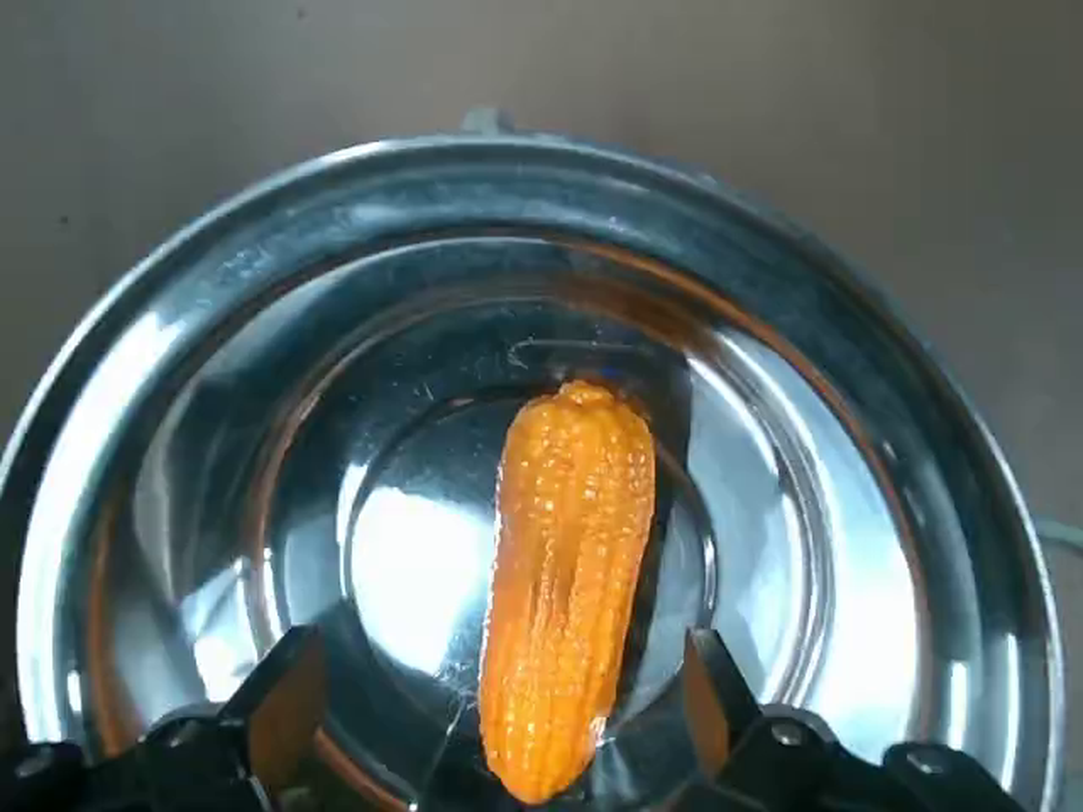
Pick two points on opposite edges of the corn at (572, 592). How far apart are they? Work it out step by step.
Actual span ≈ 4.2 cm
Edges: (492, 585), (635, 598)
Span in the image = √((635 − 492)² + (598 − 585)²) = 144 px
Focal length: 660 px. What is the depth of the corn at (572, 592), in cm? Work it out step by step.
Distance = focal length × actual span ÷ span in the image = 660 × 4.2 ÷ 144 = 19.2 cm
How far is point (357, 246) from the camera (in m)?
0.158
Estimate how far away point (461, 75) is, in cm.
26.9
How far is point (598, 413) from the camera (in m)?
0.183
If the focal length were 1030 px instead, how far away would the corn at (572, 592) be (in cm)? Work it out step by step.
Distance = focal length × actual span ÷ span in the image = 1030 × 4.2 ÷ 144 = 30.0 cm
